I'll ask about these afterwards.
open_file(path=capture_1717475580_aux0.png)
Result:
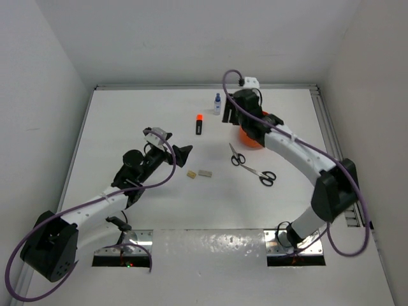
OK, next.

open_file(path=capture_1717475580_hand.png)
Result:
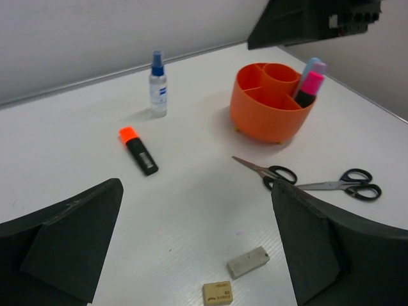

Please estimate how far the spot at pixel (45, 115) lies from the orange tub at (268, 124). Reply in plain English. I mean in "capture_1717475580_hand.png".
About 40.5 centimetres.
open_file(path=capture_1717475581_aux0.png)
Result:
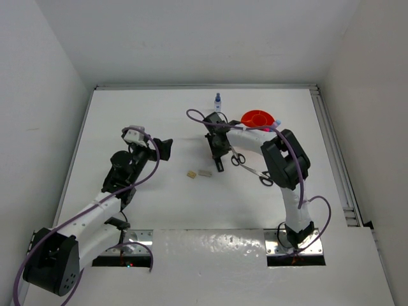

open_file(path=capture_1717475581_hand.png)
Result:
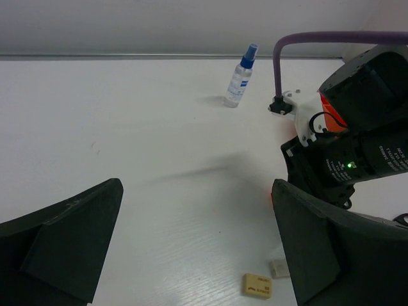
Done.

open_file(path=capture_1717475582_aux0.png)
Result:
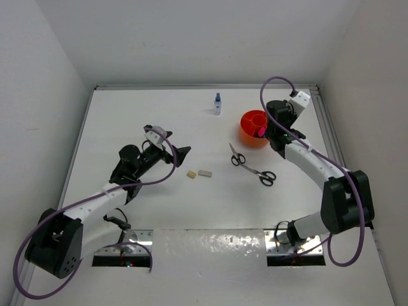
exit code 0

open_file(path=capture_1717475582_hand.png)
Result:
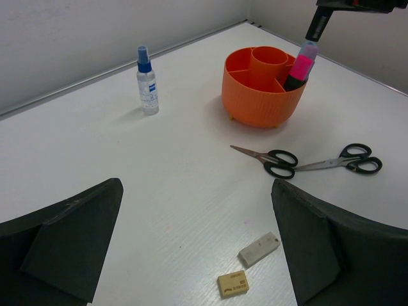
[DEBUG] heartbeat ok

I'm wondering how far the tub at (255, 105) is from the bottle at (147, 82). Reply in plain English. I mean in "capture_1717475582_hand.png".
roughly 18.6 centimetres
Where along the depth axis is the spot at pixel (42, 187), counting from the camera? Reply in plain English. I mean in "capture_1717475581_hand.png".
I'd estimate 32.0 centimetres.
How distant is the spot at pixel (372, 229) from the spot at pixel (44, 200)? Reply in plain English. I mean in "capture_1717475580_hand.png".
I'd say 39.5 centimetres.
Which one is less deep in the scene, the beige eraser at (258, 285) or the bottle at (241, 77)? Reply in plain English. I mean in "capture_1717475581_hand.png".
Closer: the beige eraser
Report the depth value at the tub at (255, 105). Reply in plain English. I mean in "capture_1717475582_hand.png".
It's roughly 41.3 centimetres from the lens.
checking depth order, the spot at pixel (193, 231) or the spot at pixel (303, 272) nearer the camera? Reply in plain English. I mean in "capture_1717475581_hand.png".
The spot at pixel (303, 272) is closer.
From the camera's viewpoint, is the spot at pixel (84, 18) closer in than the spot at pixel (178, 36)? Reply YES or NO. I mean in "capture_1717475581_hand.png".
YES
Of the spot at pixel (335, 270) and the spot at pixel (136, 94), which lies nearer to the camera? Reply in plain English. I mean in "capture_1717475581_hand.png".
The spot at pixel (335, 270) is nearer the lens.
